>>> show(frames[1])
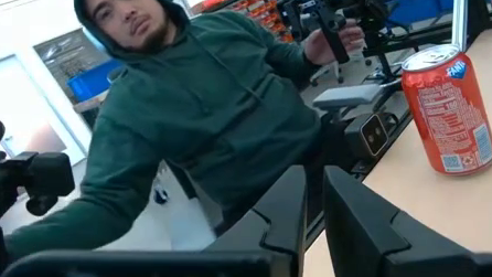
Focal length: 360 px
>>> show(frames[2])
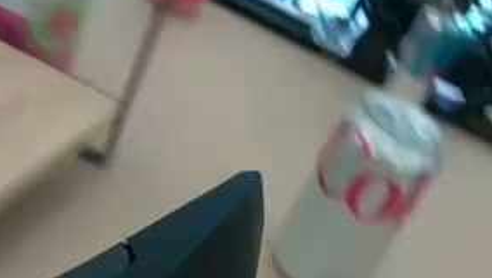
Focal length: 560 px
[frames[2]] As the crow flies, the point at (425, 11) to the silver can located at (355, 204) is 433 millimeters.
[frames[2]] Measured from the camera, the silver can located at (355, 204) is 327 millimeters away.
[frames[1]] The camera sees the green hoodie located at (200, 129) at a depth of 638 millimeters.
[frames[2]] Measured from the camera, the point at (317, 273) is 353 millimeters away.
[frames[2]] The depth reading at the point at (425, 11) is 675 millimeters.
